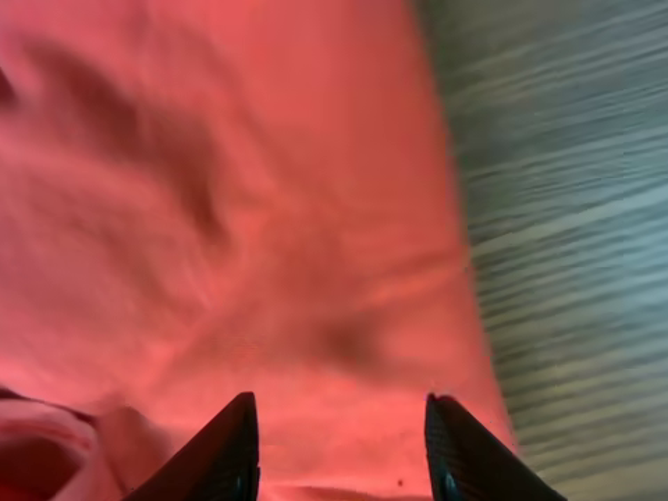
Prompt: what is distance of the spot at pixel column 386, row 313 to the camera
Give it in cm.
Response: 14.5 cm.

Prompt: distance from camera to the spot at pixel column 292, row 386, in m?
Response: 0.159 m.

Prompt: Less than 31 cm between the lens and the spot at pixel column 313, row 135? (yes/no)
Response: Yes.

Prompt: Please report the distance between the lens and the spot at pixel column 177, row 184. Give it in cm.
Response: 13.4 cm.

